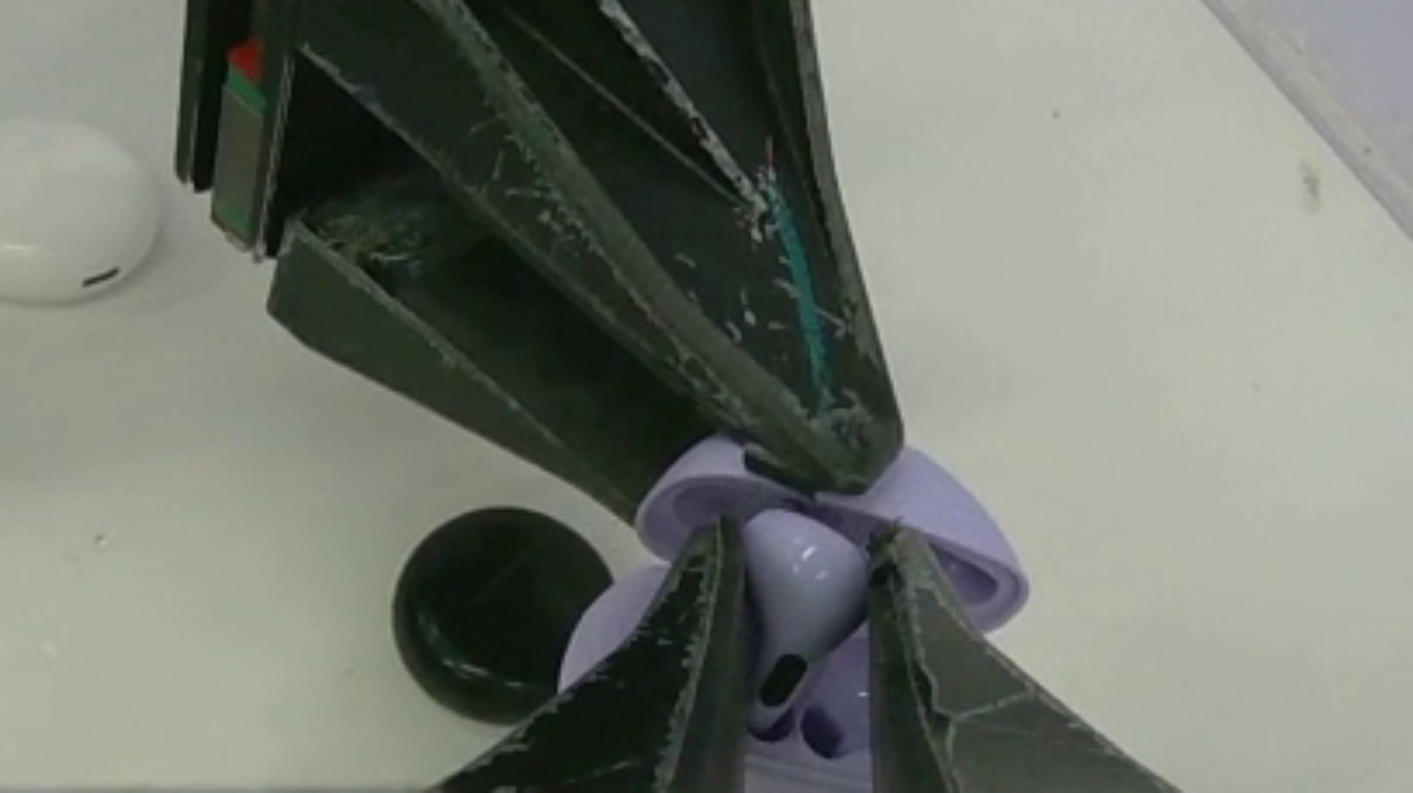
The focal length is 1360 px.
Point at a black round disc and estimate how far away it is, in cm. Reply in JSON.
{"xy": [490, 600], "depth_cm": 28.4}
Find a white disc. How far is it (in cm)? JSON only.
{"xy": [36, 206], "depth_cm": 30.1}
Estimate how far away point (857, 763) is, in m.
0.151
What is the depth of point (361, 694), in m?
0.281
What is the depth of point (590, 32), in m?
0.154
